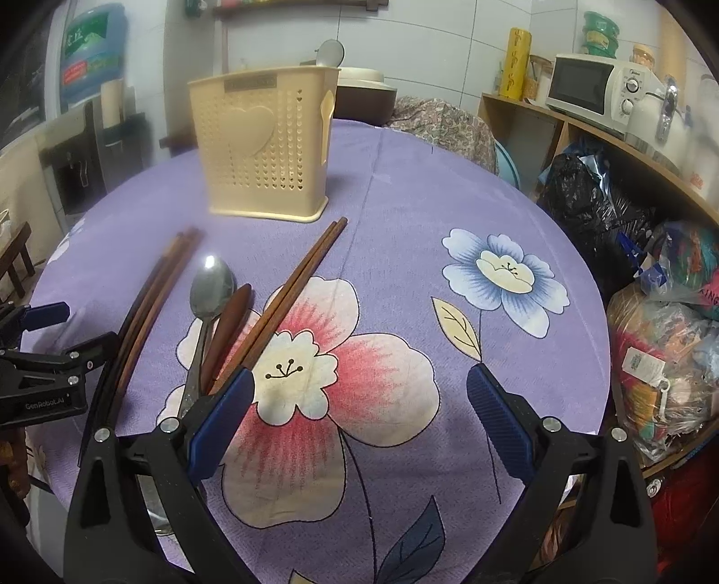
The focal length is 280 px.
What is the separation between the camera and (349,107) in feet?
2.23

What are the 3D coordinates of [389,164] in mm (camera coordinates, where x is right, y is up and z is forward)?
(47, 204, 417)

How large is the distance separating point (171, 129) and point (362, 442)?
3.860 ft

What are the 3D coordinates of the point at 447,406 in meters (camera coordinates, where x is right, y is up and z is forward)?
(0.051, -0.068, 0.144)

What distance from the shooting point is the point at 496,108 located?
100.1 centimetres

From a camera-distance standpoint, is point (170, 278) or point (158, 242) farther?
point (158, 242)

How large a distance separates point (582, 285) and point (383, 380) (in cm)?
26.1

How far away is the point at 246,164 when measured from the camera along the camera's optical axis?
0.764ft

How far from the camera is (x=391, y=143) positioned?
50.8cm

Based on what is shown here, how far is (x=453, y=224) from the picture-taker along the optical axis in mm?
295

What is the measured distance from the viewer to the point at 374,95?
650 mm

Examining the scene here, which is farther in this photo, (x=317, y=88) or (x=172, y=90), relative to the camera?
(x=172, y=90)

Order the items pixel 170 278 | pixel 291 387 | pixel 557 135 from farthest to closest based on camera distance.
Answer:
pixel 557 135 → pixel 170 278 → pixel 291 387

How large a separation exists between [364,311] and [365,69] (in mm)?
767

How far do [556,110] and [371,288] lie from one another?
3.379ft

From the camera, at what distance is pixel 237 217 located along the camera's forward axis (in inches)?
10.67

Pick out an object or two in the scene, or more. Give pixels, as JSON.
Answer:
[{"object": "microwave", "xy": [589, 90]}]

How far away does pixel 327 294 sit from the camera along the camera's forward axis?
7.94 inches
